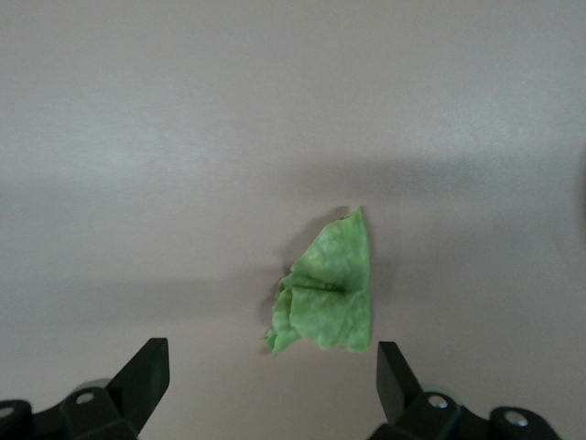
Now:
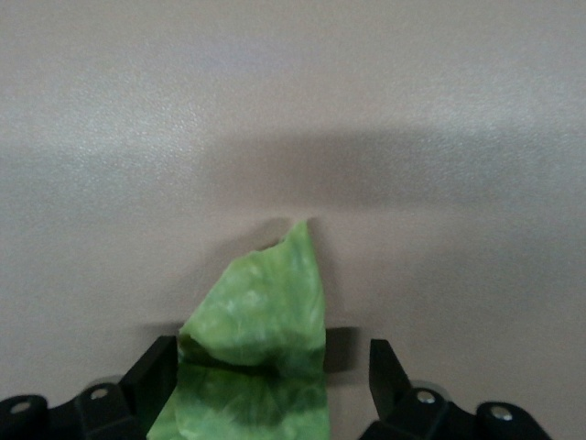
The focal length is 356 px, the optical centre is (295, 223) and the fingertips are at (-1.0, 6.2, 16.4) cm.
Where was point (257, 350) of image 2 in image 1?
[335, 273]
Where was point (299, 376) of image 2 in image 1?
[356, 288]
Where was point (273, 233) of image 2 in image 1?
[340, 214]
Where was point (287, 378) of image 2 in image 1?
[350, 290]
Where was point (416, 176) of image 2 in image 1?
[415, 184]
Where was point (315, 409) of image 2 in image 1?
[363, 307]
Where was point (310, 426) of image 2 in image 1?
[360, 318]
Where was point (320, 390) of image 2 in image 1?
[366, 297]
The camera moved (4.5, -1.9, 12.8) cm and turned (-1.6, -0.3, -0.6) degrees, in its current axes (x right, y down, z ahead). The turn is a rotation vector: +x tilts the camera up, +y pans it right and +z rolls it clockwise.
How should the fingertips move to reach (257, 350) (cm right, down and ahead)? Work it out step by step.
Match in image 1: (335, 273)
Lens distortion: small
With the camera's turn undone = (335, 273) rotated by (1.6, 0.3, 0.6) degrees = (336, 263)
Disparity in y = 263 - 350 = -87 px
Pixels from centre = 263 - 223 = 40 px
Depth = (focal length * move down - pixels from centre * move ahead) / disparity = (356 * (-1.9) - 40 * 12.8) / (-87) = (-676.4 - 512) / (-87) = -1188.4 / (-87) = 13.7 cm
Right of the camera = (x - centre x) * depth / focal length = (257 - 295) * 13.7 / 356 = -1.5 cm
Down from the camera = (y - centre y) * depth / focal length = (350 - 223) * 13.7 / 356 = 4.9 cm
Offset = (right, down, depth) - fingertips = (-1.5, 4.9, 13.7) - (-1.0, 6.2, 16.4) = (-0.5, -1.3, -2.7) cm
Between the fingers? maybe
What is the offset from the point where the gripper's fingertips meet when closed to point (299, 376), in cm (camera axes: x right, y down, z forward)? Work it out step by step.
Match in image 1: (356, 288)
Lens distortion: small
With the camera's turn undone = (356, 288) rotated by (1.6, 0.3, 0.6) degrees = (357, 278)
Disparity in y = 278 - 376 = -98 px
Pixels from centre = 278 - 223 = 55 px
Depth = (focal length * move down - pixels from centre * move ahead) / disparity = (356 * (-1.9) - 55 * 12.8) / (-98) = (-676.4 - 704) / (-98) = -1380.4 / (-98) = 14.1 cm
Right of the camera = (x - centre x) * depth / focal length = (299 - 295) * 14.1 / 356 = 0.2 cm
Down from the camera = (y - centre y) * depth / focal length = (376 - 223) * 14.1 / 356 = 6.1 cm
Offset = (right, down, depth) - fingertips = (0.2, 6.1, 14.1) - (-1.0, 6.2, 16.4) = (1.2, -0.1, -2.3) cm
Between the fingers? yes
